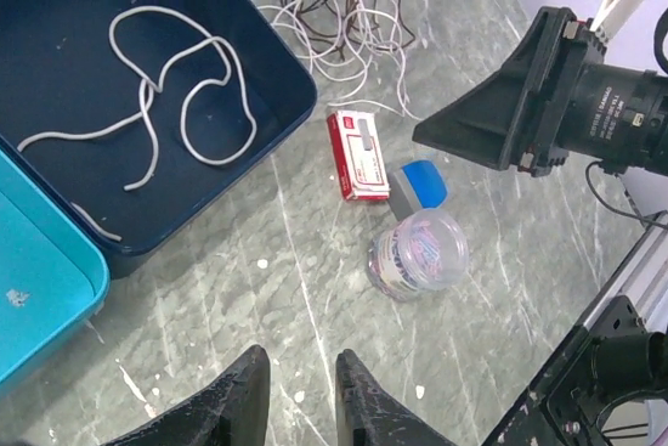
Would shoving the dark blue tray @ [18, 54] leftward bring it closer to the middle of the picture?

No

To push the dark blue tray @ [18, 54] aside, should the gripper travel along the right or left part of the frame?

Left

